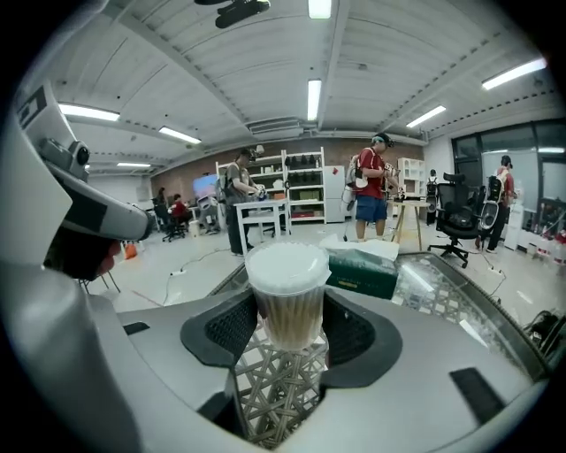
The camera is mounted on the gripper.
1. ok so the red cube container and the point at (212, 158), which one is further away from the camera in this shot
Not in this picture.
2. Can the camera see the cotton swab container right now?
Yes.
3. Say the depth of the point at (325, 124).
3.20m.
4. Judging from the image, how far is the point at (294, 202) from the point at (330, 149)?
1.92m.
